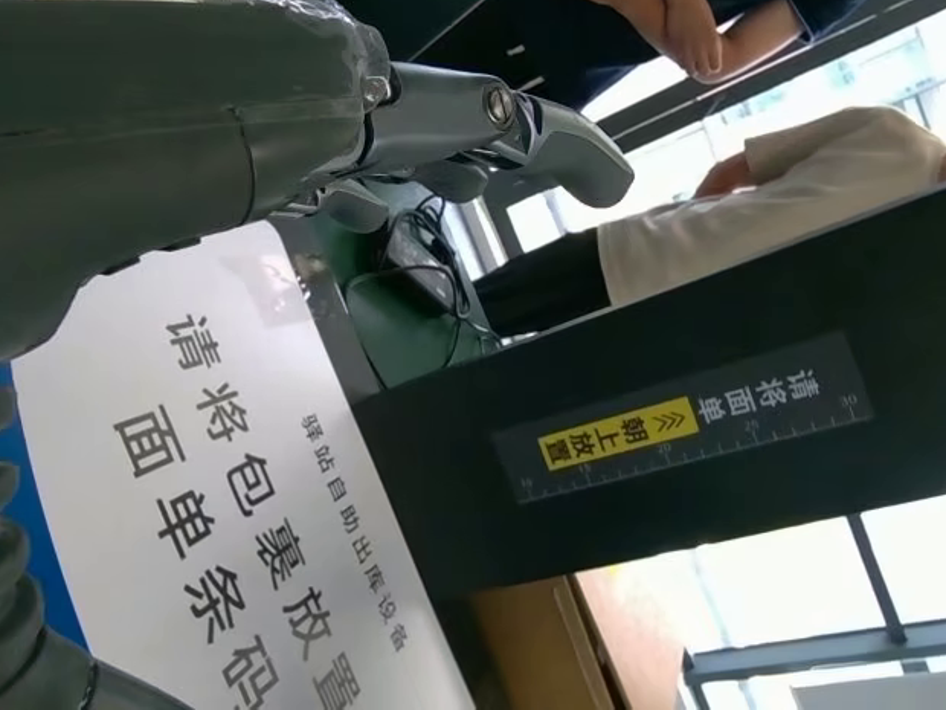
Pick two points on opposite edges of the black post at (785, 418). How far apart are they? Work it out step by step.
Actual size ≈ 13.7 cm
Edge pixels: (731, 271), (822, 518)
Size in the image = √((822 - 731)² + (518 - 271)²) = 263 px
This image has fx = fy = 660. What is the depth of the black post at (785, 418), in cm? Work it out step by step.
Depth = focal length × actual size / size in the image = 660 × 13.7 / 263 = 34.4 cm
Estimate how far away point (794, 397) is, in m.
0.337
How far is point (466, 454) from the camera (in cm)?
41.4
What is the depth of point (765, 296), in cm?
33.5
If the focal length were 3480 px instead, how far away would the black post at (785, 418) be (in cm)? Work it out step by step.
Depth = focal length × actual size / size in the image = 3480 × 13.7 / 263 = 181.3 cm
